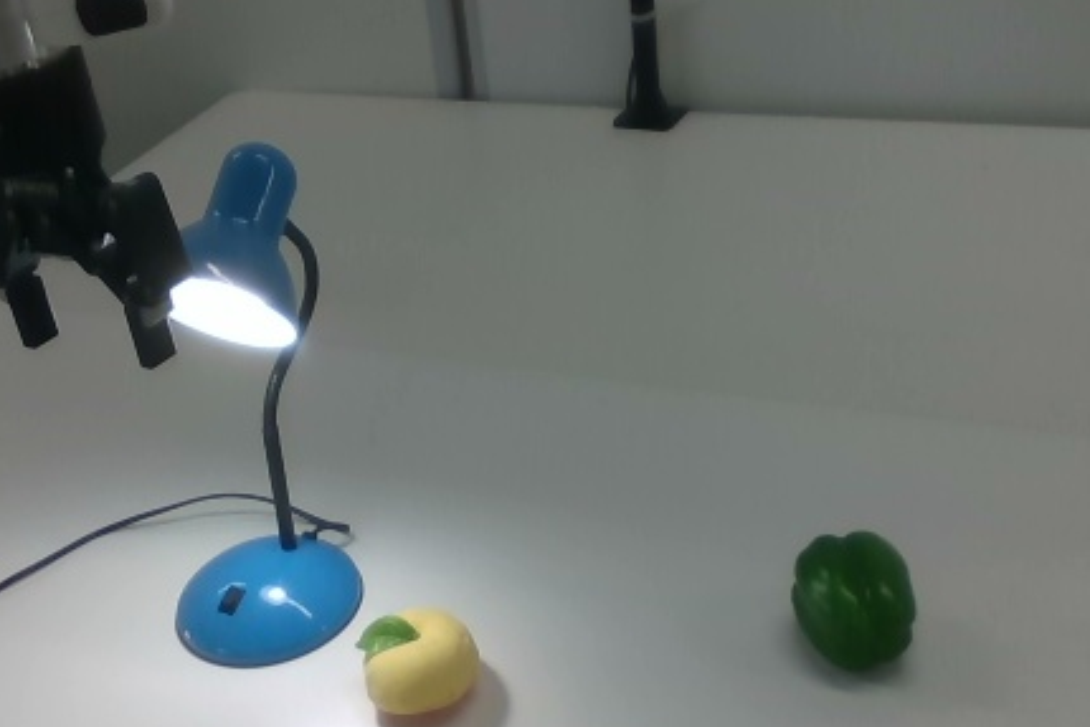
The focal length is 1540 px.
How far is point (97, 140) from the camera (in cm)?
78.1
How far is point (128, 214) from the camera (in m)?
0.76
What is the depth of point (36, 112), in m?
0.75
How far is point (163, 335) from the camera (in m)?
0.81
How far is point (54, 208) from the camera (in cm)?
78.7
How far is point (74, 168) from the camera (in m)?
0.77
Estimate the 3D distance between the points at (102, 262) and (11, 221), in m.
0.06
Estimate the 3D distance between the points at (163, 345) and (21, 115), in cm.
13.8
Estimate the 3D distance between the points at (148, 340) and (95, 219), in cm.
7.0
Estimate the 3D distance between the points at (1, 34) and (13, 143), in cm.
5.4
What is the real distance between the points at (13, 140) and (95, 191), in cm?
4.7
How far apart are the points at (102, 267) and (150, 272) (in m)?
0.03
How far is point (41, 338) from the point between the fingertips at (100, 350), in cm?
4.4
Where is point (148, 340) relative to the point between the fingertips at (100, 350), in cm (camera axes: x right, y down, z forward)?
3.5, -0.3, -3.9
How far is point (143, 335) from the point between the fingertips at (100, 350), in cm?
5.3
